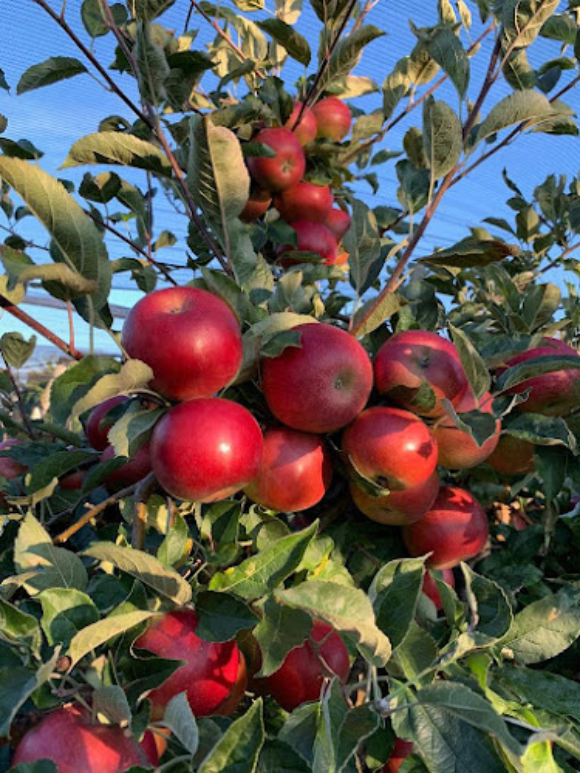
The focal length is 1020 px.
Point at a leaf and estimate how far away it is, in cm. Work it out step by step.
Position in the image: (341, 614)
Opposite edges: (296, 586), (390, 648)
Size in the image = sqrt((390 - 296)^2 + (648 - 586)^2) = 113 px
Physical size ≈ 6.8 cm
Distance = focal length * physical size / size in the image = 1020 * 6.8 / 113 = 61.4 cm
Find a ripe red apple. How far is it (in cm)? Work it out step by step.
Position in the image: (184, 340)
Opposite edges: (135, 305), (232, 377)
Size in the image = sqrt((232 - 135)^2 + (377 - 305)^2) = 121 px
Physical size ≈ 8.2 cm
Distance = focal length * physical size / size in the image = 1020 * 8.2 / 121 = 69.1 cm
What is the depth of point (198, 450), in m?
0.673
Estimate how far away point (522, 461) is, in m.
0.822
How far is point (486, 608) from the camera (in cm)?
72.5
